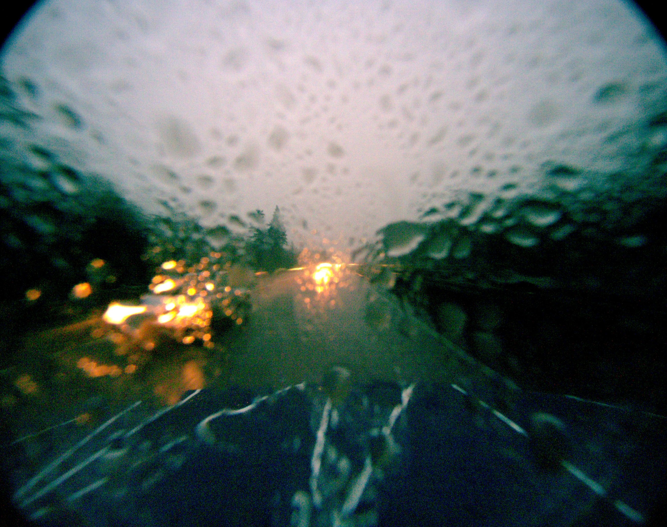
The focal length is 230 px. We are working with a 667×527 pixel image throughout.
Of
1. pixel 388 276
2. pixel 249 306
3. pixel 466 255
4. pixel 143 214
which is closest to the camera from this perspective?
pixel 249 306

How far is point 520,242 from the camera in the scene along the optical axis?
3894 centimetres

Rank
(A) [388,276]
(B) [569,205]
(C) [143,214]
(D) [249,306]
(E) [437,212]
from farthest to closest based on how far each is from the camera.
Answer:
(E) [437,212] → (B) [569,205] → (C) [143,214] → (A) [388,276] → (D) [249,306]

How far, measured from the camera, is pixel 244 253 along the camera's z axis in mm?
76478

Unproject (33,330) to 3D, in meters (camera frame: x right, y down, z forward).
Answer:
(-9.10, 1.94, 7.06)

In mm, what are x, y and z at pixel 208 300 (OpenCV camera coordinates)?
(-2967, 805, 5517)

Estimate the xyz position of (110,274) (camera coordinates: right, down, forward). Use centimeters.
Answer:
(-2132, 78, 2225)

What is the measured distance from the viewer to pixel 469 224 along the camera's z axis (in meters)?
54.5

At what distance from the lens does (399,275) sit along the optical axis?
46.9ft

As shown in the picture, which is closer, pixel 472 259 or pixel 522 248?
pixel 522 248

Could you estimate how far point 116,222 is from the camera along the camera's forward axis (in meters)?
31.5

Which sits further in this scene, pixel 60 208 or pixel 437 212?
pixel 437 212

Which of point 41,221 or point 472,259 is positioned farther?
point 472,259

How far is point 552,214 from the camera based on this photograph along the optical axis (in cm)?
3926

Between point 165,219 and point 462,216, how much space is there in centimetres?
8540

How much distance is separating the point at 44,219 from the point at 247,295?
2943 cm

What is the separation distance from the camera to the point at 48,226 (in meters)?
22.7

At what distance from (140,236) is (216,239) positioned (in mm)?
27960

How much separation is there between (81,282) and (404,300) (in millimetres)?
27322

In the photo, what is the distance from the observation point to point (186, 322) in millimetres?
4821

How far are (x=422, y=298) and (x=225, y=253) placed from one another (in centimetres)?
5191

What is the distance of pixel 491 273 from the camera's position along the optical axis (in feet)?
20.2

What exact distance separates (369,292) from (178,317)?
9.78 metres
